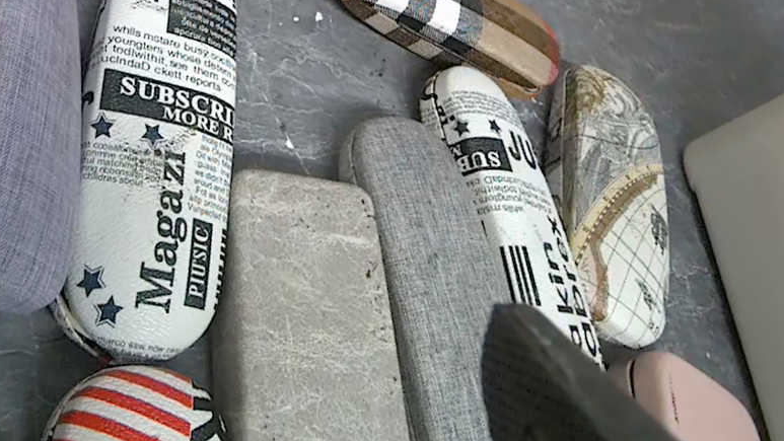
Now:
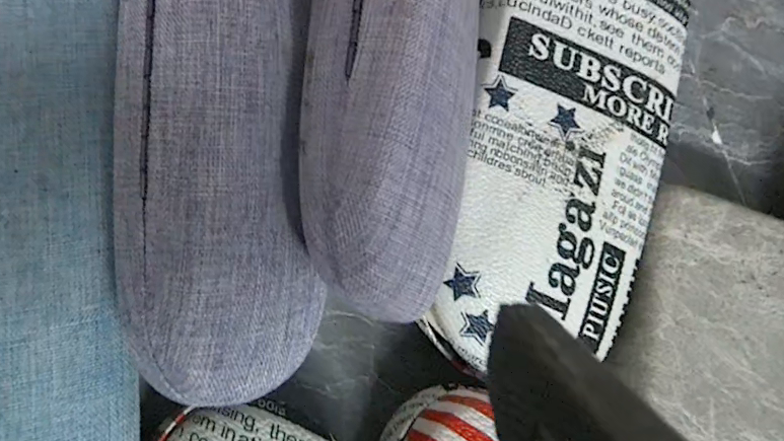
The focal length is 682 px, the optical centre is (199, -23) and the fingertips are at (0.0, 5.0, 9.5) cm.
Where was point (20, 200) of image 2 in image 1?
out of view
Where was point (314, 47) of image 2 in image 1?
out of view
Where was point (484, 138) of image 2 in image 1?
[94, 161]
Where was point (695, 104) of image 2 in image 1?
[271, 123]
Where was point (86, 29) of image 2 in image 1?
out of view
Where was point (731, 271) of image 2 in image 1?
[287, 219]
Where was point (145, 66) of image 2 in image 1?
out of view
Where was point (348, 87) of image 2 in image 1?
out of view
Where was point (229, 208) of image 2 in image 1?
out of view
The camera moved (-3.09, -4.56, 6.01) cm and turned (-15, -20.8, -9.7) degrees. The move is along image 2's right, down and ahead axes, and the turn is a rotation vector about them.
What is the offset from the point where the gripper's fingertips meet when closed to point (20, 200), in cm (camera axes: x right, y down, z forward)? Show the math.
Match in image 1: out of view, so can't triangulate
Estimated depth: about 15.7 cm
Right of the camera: about -4.1 cm
Down from the camera: about 4.8 cm
Offset = (right, down, depth) - fingertips = (-4.1, 4.8, 15.7) - (0.0, 5.0, 9.5) = (-4.1, -0.2, 6.2) cm
Between the fingers? no
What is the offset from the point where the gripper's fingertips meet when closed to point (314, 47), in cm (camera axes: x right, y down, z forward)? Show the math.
Match in image 1: out of view, so can't triangulate
Estimated depth: about 16.7 cm
Right of the camera = (x - centre x) * depth / focal length = (314 - 199) * 16.7 / 682 = 2.8 cm
Down from the camera = (y - centre y) * depth / focal length = (47 - (-23)) * 16.7 / 682 = 1.7 cm
Offset = (right, down, depth) - fingertips = (2.8, 1.7, 16.7) - (0.0, 5.0, 9.5) = (2.8, -3.3, 7.2) cm
Between the fingers? no
